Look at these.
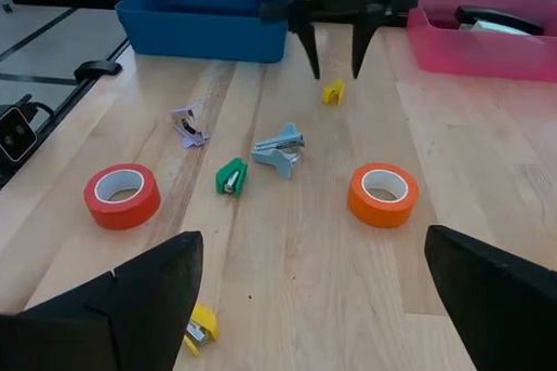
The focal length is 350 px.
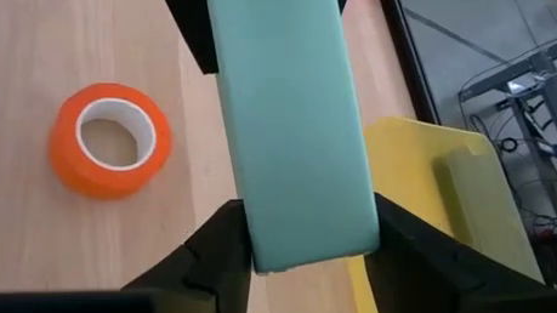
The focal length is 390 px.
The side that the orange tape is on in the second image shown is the left.
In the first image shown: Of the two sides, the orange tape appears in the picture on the right.
